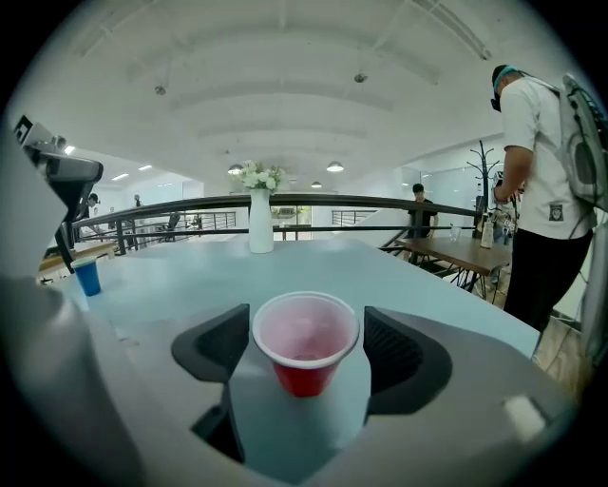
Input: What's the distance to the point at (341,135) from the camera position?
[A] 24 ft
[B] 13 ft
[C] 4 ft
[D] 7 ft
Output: B
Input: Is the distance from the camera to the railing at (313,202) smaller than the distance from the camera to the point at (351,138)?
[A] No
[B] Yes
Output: B
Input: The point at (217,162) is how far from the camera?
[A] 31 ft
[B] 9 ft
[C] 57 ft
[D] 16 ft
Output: D
